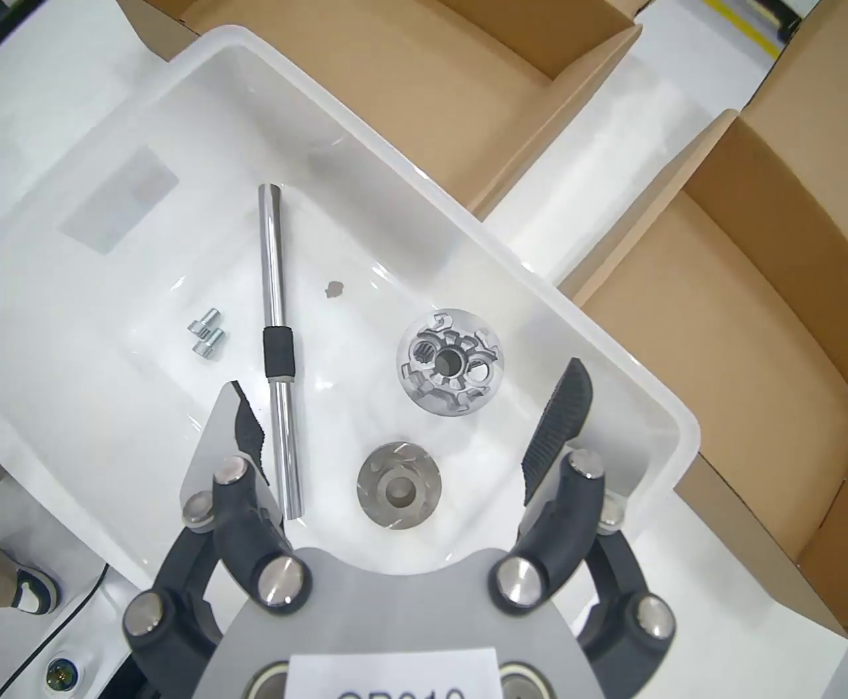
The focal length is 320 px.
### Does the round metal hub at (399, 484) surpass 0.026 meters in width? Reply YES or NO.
YES

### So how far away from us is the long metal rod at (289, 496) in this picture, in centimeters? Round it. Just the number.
20

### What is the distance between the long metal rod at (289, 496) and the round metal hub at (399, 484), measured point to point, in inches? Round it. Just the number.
3

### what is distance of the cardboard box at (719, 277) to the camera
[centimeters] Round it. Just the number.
26

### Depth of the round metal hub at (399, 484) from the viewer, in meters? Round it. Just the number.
0.21

